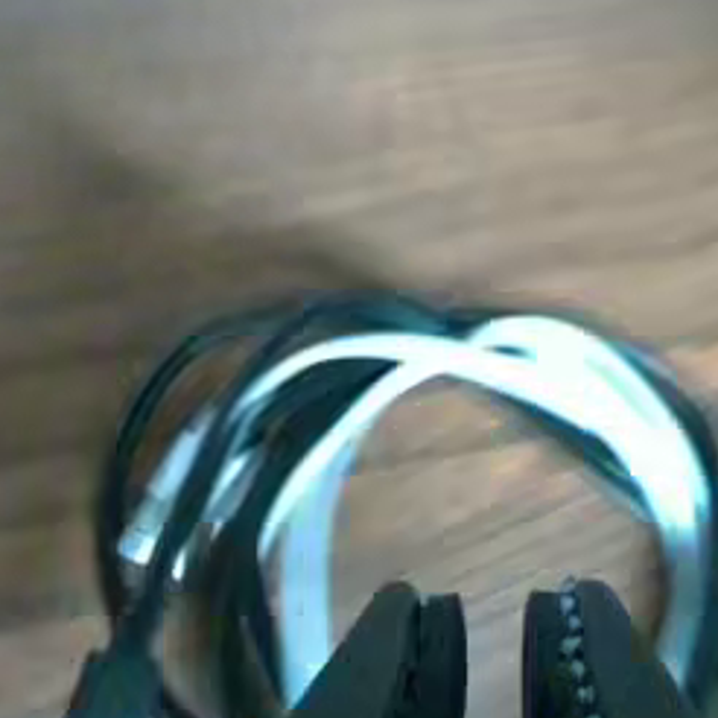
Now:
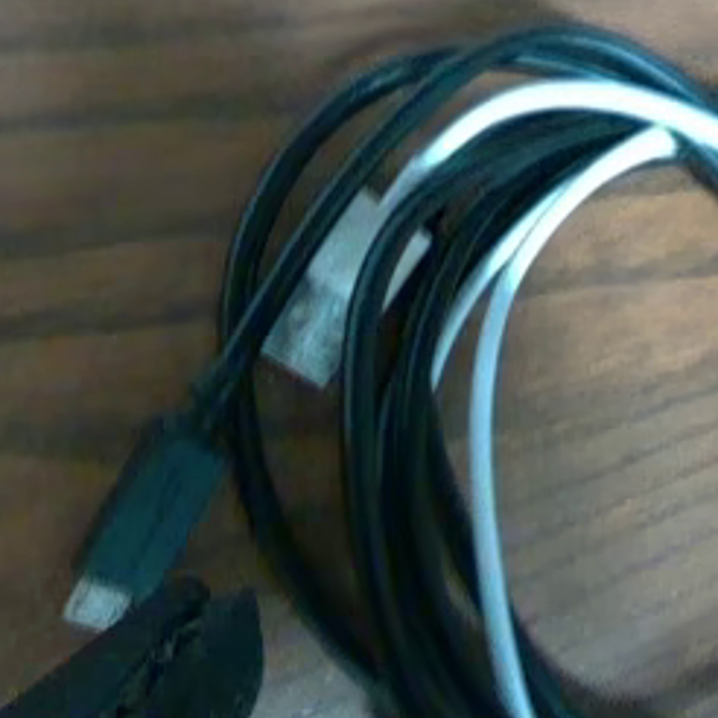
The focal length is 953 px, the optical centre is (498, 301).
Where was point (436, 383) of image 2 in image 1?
[261, 557]
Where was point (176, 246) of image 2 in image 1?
[59, 461]
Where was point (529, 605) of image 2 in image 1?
out of view
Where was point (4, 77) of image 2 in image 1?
out of view
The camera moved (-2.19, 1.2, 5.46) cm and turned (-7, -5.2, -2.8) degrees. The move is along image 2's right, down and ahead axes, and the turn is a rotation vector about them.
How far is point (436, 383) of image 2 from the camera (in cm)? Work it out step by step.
Match in image 1: (261, 557)
Lens distortion: small
With the camera's turn undone = (261, 557) rotated by (7, 5.2, 2.8) degrees = (347, 423)
Disparity in x = 347 - 436 = -89 px
Pixels from centre = 347 - 498 = -151 px
Depth = (focal length * move right - pixels from centre * move ahead) / disparity = (953 * (-2.19) - (-151) * 5.46) / (-89) = (-2087.07 - (-824.46)) / (-89) = -1262.61 / (-89) = 14.2 cm
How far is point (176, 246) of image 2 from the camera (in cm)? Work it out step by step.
Match in image 1: (59, 461)
Lens distortion: small
With the camera's turn undone = (59, 461) rotated by (7, 5.2, 2.8) degrees = (160, 321)
Disparity in y = 321 - 246 = 75 px
Pixels from centre = 321 - 301 = 20 px
Depth = (focal length * move down - pixels from centre * move ahead) / disparity = (953 * 1.2 - 20 * 5.46) / 75 = (1143.6 - 109.2) / 75 = 1034.4 / 75 = 13.8 cm
